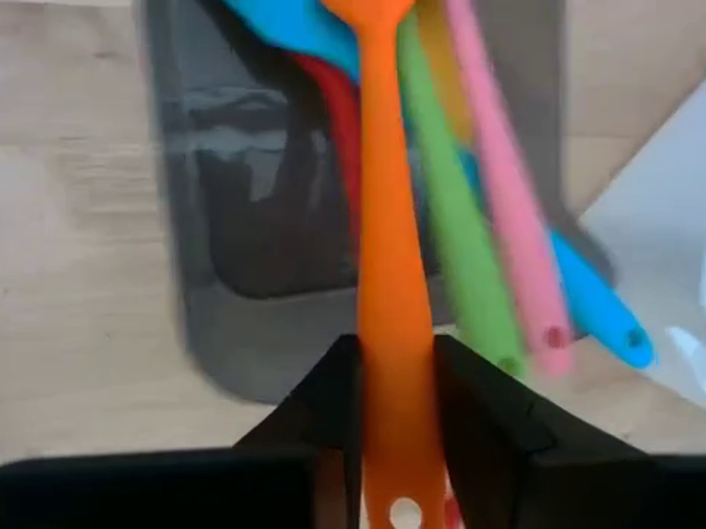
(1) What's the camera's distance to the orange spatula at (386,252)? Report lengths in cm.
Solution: Maybe 10.4 cm.
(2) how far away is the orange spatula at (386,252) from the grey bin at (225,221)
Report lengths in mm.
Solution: Roughly 107 mm in a straight line.
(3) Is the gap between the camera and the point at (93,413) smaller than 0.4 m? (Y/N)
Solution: Y
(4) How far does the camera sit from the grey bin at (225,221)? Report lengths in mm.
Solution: It's roughly 192 mm from the lens.
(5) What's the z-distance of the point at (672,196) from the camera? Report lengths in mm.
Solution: Its depth is about 203 mm.
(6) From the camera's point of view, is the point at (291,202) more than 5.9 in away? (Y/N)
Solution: Y
